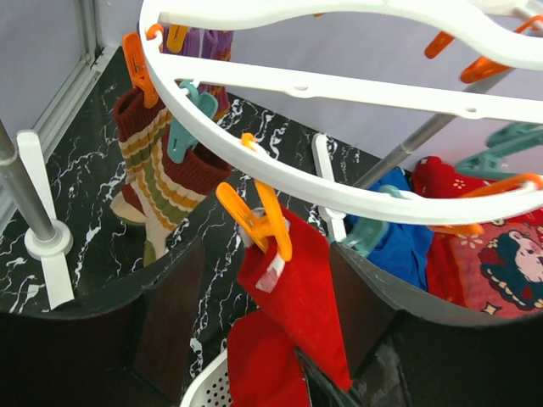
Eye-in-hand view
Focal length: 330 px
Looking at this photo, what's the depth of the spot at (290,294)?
Approx. 0.207 m
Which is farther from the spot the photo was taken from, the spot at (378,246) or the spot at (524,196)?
The spot at (378,246)
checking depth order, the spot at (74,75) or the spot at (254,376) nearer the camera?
The spot at (254,376)
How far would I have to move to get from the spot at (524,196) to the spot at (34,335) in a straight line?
Approx. 0.198 m
